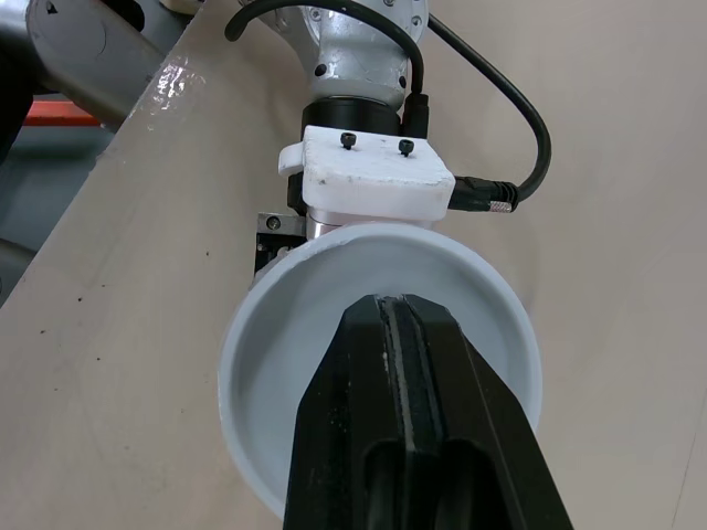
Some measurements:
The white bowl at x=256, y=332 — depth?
About 9.4 cm.

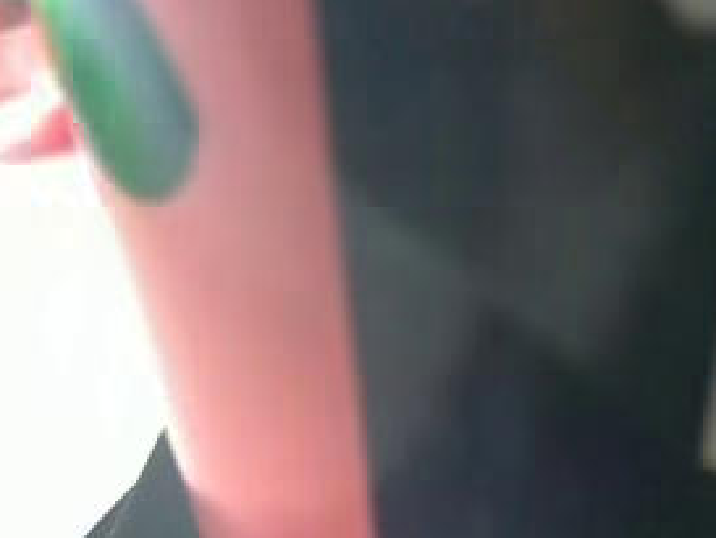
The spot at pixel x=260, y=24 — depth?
About 5.7 cm.

